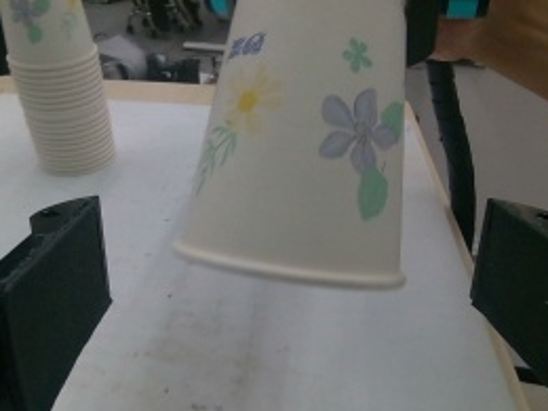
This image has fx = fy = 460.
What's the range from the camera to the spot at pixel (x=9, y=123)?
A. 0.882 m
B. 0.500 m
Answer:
B
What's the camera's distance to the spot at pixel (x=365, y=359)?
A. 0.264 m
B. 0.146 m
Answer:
A
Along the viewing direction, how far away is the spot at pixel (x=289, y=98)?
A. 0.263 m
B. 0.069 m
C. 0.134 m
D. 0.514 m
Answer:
C
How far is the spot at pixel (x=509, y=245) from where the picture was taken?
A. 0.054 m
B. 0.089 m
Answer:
B
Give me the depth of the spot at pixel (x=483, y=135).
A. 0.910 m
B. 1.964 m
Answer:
B
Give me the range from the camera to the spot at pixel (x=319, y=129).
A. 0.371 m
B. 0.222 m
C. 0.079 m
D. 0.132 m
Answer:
D
